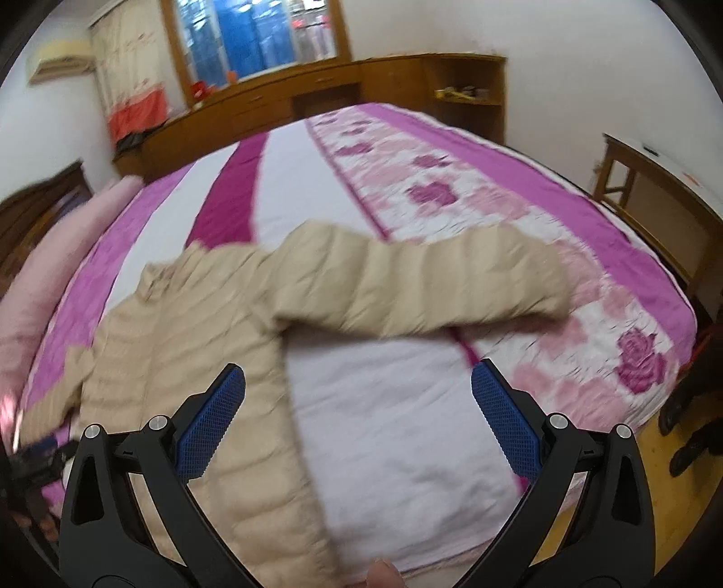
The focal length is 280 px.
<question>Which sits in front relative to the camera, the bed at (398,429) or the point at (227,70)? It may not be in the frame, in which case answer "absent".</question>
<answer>bed at (398,429)</answer>
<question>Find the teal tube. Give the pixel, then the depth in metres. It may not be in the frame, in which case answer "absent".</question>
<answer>absent</answer>
